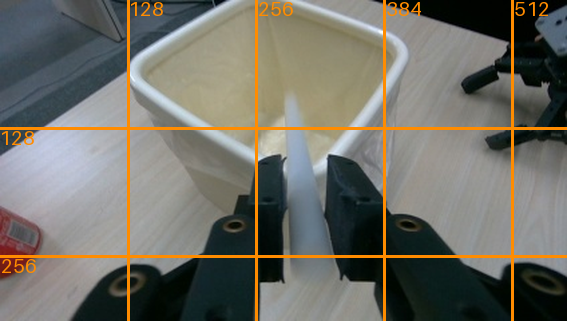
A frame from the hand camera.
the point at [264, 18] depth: 27cm
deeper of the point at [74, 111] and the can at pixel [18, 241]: the point at [74, 111]
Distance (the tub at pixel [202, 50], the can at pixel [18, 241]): 23cm
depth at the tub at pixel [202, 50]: 25cm
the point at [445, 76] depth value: 42cm
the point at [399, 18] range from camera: 50cm
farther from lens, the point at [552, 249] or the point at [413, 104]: the point at [413, 104]
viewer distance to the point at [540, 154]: 34cm
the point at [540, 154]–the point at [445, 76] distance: 15cm
